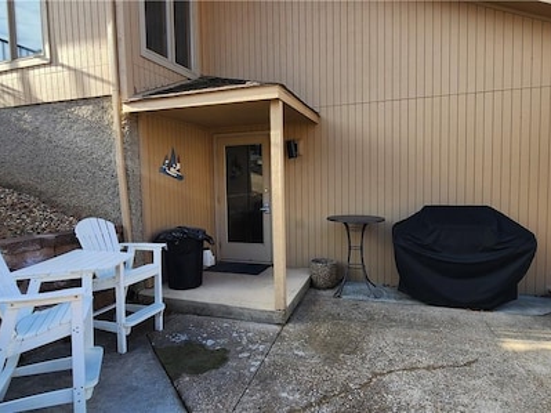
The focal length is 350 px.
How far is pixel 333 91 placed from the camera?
4940 mm

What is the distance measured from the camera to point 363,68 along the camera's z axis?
4806mm

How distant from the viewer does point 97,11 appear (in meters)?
3.87

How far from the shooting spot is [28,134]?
14.1 feet

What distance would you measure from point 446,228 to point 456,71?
204cm

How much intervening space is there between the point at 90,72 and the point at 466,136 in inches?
179

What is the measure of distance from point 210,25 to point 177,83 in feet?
4.51

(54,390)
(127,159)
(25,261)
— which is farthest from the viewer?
(127,159)

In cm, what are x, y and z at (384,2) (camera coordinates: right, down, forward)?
(145, -271, 468)

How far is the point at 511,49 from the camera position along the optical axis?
424 cm

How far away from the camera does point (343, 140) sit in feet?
16.1

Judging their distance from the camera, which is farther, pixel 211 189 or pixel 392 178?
pixel 211 189

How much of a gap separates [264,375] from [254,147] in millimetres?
3504

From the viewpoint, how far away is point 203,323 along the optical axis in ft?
11.6

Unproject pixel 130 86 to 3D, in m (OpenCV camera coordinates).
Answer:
(-1.61, -1.34, 3.94)

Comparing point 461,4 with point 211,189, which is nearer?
point 461,4

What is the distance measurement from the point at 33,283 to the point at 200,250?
6.26ft

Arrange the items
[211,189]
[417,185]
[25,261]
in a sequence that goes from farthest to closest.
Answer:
1. [211,189]
2. [417,185]
3. [25,261]

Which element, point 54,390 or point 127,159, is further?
point 127,159

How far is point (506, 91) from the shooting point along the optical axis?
14.0 feet

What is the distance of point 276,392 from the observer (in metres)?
2.41

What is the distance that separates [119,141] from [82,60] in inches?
41.3

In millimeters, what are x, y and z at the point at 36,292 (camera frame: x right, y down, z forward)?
(-1665, 597, 2467)
